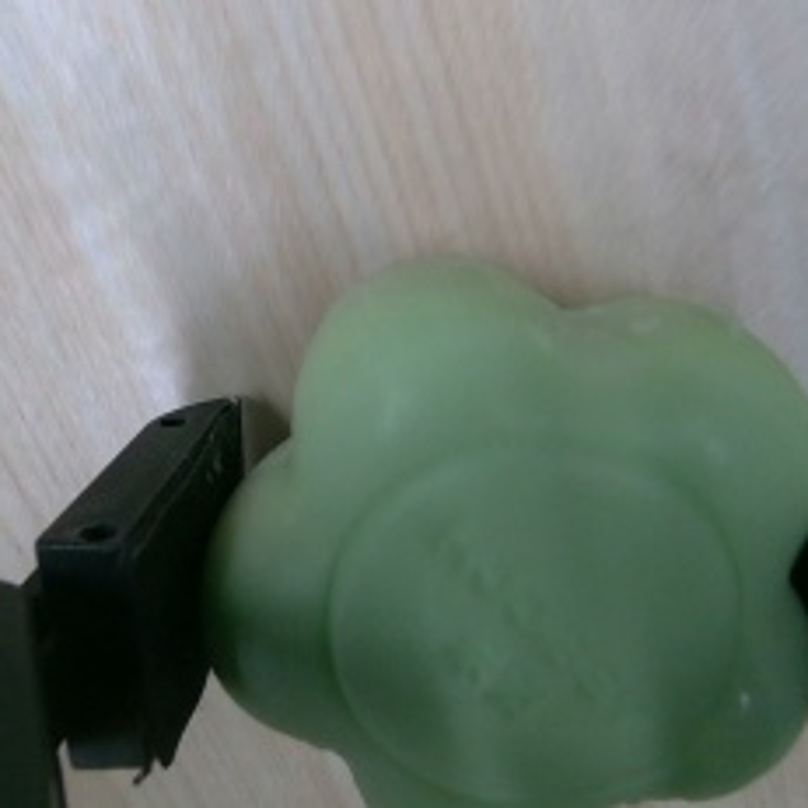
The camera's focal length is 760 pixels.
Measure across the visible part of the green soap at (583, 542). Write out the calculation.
Actual size ≈ 5.4 cm
Opposite edges: (222, 524), (795, 554)
Apparent size = √((795 − 222)² + (554 − 524)²) = 574 px
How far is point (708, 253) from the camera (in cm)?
9.4
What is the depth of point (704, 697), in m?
0.067
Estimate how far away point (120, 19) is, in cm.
8.6
